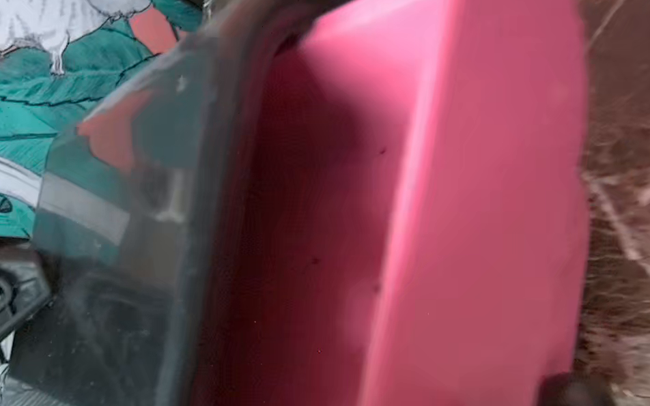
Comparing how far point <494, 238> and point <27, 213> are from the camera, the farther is point <27, 213>.
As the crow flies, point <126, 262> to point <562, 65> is 106 millimeters.
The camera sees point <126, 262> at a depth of 118 millimeters.
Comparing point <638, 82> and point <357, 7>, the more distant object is point <638, 82>.
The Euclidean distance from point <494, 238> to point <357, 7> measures 50 millimeters.
